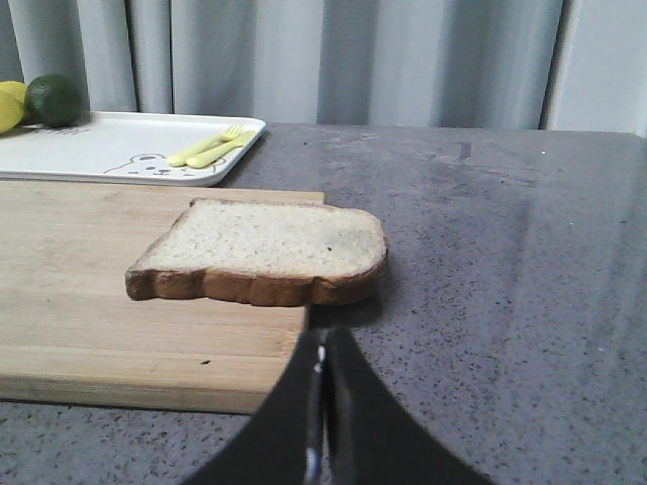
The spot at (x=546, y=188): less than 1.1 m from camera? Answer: yes
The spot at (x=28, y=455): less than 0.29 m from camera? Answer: yes
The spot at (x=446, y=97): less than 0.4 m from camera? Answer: no
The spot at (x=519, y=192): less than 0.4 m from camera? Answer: no
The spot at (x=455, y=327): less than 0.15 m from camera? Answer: no
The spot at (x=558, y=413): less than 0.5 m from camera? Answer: yes
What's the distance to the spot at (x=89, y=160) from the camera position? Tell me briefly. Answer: From the lens, the spot at (x=89, y=160) is about 0.544 m away.
